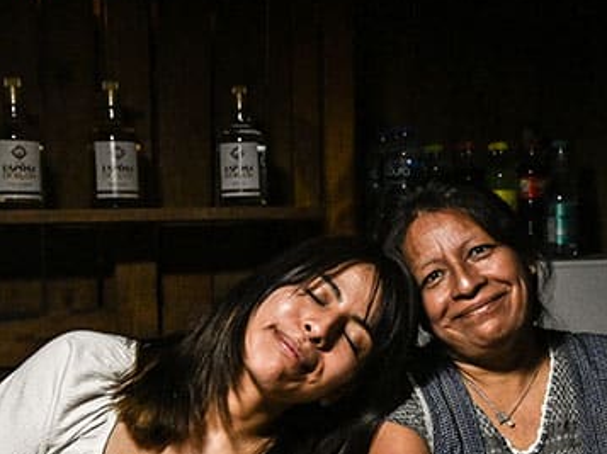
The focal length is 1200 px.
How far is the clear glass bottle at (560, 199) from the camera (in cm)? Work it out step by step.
Edges: (558, 139), (564, 258)
Actual size ≈ 31.2 cm
Size in pixels = sqrt((564 - 558)^2 + (258 - 139)^2) = 119 px
Depth = focal length * actual size / size in pixels = 1200 * 31.2 / 119 = 314.6 cm
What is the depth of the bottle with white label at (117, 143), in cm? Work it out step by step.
Edges: (114, 80), (118, 206)
Actual size ≈ 28.4 cm
Size in pixels = sqrt((118 - 114)^2 + (206 - 80)^2) = 126 px
Depth = focal length * actual size / size in pixels = 1200 * 28.4 / 126 = 270.5 cm
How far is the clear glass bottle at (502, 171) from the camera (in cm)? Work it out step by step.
Edges: (505, 141), (509, 206)
Actual size ≈ 17.0 cm
Size in pixels = sqrt((509 - 505)^2 + (206 - 141)^2) = 65 px
Depth = focal length * actual size / size in pixels = 1200 * 17.0 / 65 = 313.8 cm
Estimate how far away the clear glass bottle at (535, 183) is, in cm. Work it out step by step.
Edges: (537, 134), (534, 244)
Actual size ≈ 29.2 cm
Size in pixels = sqrt((537 - 534)^2 + (244 - 134)^2) = 110 px
Depth = focal length * actual size / size in pixels = 1200 * 29.2 / 110 = 318.5 cm
